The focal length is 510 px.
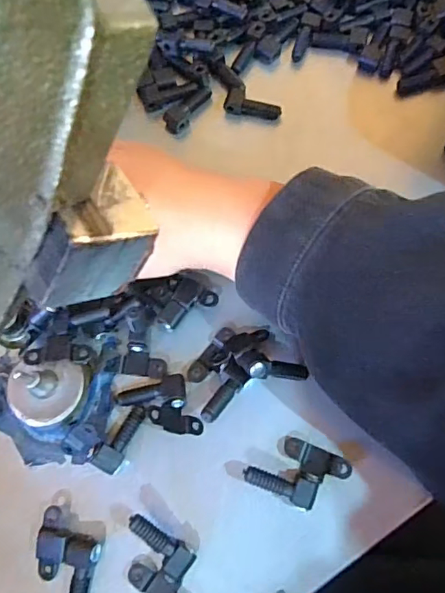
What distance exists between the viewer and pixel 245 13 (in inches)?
13.13

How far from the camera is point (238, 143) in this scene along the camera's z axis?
12.58 inches

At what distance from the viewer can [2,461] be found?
27.7 cm

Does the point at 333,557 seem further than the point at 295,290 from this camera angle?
Yes

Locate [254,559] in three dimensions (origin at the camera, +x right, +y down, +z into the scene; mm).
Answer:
(16, 128, 253)

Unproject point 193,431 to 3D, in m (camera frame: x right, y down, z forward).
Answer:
(-0.014, 0.069, 0.266)

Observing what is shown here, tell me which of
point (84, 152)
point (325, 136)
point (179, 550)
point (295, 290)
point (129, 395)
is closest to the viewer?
point (84, 152)

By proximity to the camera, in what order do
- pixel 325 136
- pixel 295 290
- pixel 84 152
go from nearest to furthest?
1. pixel 84 152
2. pixel 295 290
3. pixel 325 136

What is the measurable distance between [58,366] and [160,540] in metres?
0.099

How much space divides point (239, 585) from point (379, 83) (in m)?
0.304

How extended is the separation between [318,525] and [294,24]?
0.993ft

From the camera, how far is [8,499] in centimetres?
27.3

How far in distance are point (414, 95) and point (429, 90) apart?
1.0cm

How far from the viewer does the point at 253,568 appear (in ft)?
0.826

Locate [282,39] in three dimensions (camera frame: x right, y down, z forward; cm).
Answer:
(4.0, -16.9, 33.2)

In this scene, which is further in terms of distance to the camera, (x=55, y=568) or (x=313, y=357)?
(x=55, y=568)

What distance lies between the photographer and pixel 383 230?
0.714 feet

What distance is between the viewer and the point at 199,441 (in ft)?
0.881

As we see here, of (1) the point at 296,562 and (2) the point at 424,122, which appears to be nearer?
(1) the point at 296,562

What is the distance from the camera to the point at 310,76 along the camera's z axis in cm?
33.1

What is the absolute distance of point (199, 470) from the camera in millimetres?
265

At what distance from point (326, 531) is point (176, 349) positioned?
0.119 metres

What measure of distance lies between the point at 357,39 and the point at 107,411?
0.909 ft
